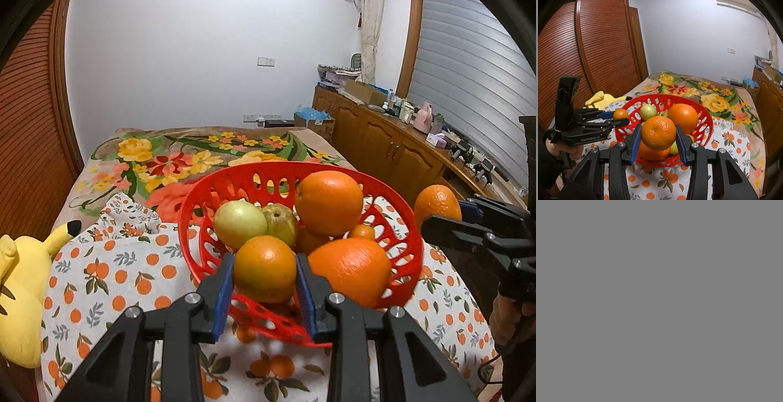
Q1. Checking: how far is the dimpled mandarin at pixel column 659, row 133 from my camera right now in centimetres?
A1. 9.6

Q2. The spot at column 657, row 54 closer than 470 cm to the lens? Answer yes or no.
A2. yes

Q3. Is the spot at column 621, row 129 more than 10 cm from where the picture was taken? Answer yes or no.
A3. yes

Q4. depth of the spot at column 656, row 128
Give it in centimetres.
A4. 9.9

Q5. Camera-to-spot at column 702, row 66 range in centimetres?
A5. 178.5

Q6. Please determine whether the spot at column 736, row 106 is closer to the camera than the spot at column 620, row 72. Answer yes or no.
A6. yes

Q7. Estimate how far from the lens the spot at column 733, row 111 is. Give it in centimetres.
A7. 65.9

